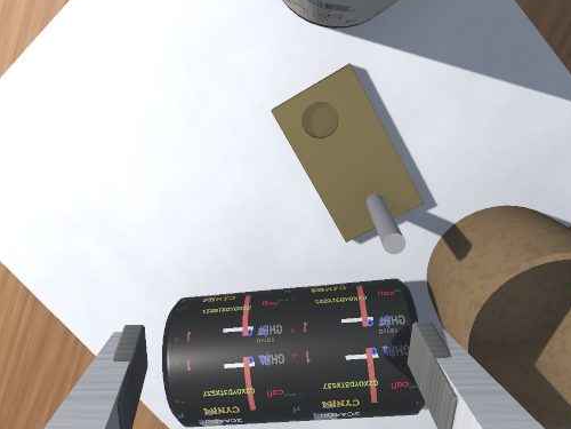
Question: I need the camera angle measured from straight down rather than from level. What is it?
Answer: 16 deg

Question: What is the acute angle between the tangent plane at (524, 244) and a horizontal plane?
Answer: 90 deg

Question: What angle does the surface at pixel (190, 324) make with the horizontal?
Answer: 61 deg

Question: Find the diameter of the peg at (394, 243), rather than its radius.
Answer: 0.3 inches

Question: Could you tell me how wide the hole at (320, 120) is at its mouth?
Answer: 0.7 inches

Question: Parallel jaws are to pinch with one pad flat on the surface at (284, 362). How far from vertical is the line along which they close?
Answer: 24 deg

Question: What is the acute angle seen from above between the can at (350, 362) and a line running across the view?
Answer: 7 deg

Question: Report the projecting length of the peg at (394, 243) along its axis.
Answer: 2.6 inches

